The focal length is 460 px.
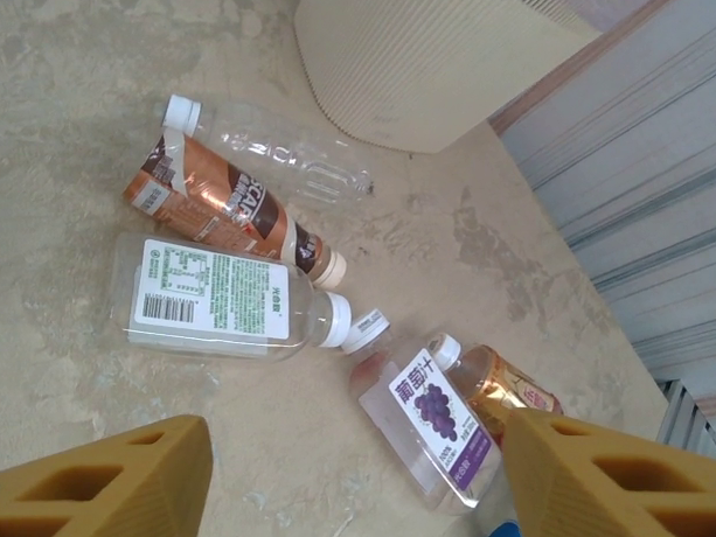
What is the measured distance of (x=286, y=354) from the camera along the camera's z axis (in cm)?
30.0

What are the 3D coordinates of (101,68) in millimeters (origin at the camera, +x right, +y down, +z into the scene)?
(-197, -154, 340)

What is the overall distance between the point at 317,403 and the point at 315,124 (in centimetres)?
27.2

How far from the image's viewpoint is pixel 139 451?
74 millimetres

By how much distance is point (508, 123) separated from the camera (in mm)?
728

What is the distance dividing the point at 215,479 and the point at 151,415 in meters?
0.055

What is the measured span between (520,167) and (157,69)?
22.32 inches

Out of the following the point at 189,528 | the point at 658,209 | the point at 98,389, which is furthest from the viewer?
the point at 658,209

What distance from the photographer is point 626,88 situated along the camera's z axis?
61.0 cm

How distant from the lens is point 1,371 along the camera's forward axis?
233mm

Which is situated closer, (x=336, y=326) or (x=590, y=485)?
(x=590, y=485)

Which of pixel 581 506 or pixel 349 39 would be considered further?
pixel 349 39

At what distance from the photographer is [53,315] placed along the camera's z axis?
25.7cm

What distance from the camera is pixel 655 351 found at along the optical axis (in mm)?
694

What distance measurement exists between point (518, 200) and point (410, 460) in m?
0.417

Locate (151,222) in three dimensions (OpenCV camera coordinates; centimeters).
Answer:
(-14.4, -3.2, 31.4)

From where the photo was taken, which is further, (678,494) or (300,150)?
(300,150)

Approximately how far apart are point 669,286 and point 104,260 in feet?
2.330

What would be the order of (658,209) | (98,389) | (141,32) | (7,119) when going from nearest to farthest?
(98,389)
(7,119)
(141,32)
(658,209)

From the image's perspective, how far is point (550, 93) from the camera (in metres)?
0.674

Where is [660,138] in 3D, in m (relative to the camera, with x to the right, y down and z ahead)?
(0.401, -0.173, 0.604)

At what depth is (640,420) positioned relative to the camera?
22.68 inches

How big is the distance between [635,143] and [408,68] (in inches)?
15.95
